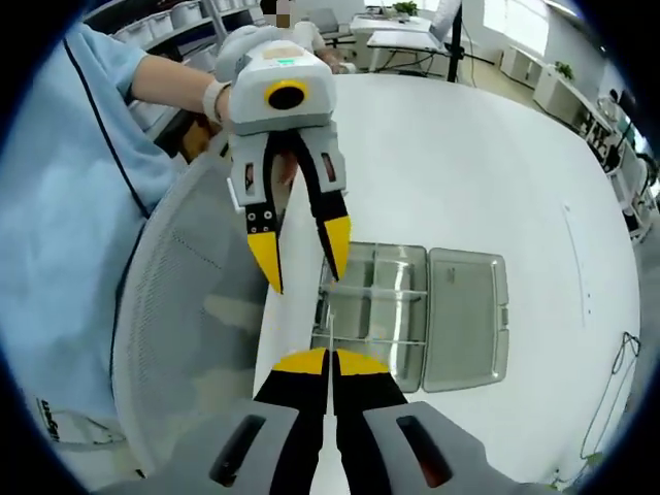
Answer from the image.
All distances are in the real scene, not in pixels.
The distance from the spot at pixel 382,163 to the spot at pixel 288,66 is 28 cm.
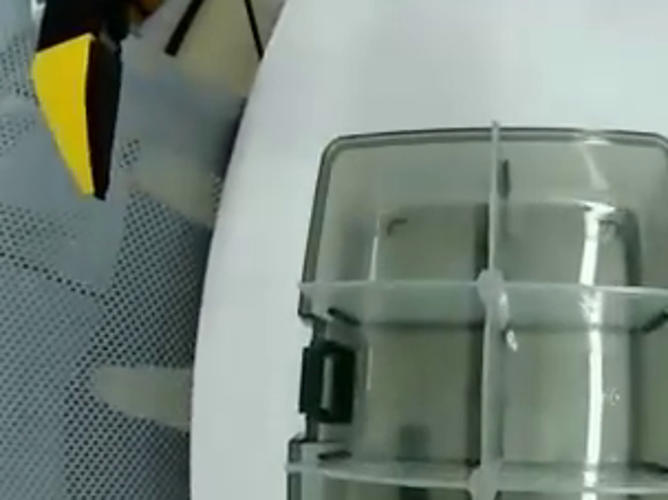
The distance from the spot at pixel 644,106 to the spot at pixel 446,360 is 14 cm.
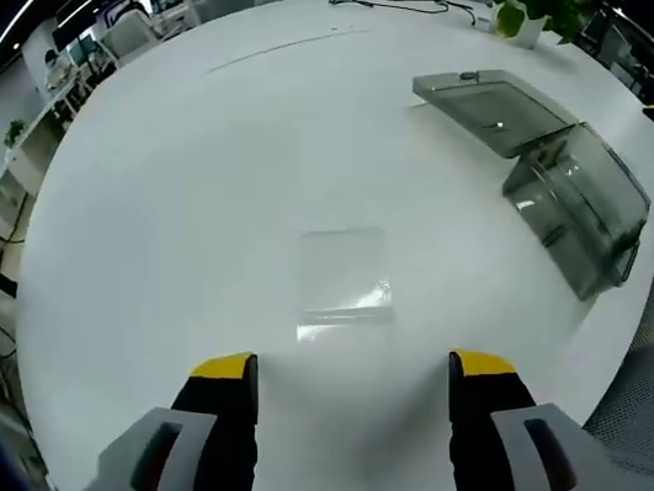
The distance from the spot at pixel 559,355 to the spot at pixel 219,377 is 19 cm.
